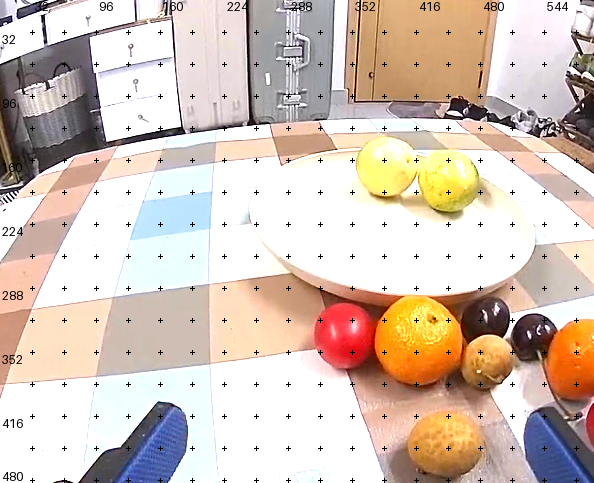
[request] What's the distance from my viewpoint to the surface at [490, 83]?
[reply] 306 cm
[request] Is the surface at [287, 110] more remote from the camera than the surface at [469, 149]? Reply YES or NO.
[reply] YES
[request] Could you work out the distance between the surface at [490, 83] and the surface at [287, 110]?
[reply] 209 cm
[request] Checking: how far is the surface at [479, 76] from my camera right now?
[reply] 300 cm
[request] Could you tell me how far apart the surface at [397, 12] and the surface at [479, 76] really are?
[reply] 95 cm
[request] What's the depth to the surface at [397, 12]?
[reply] 261 cm
